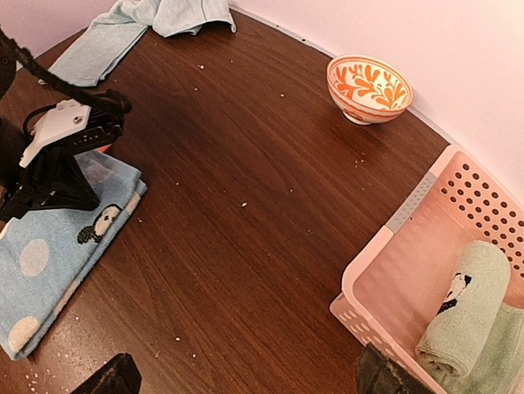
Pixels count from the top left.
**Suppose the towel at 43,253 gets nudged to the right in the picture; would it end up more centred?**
yes

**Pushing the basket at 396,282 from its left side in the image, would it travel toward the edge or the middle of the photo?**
the edge

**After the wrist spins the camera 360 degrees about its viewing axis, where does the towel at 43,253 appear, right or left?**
left

